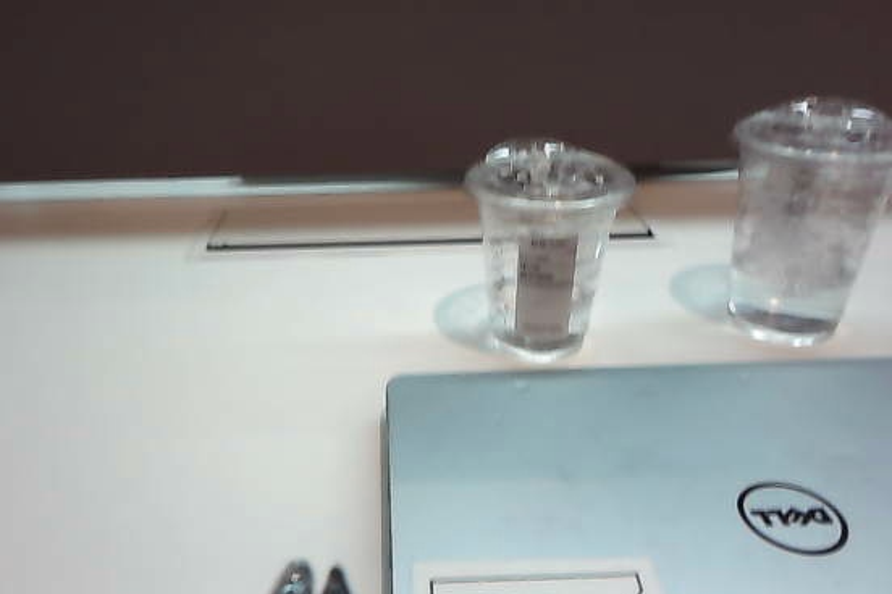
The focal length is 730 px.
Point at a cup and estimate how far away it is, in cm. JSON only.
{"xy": [548, 196], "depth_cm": 40.1}
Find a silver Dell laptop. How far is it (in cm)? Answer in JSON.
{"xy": [718, 491], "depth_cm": 31.5}
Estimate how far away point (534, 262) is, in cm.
41.2
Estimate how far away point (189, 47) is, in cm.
66.8
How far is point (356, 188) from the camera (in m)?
0.739
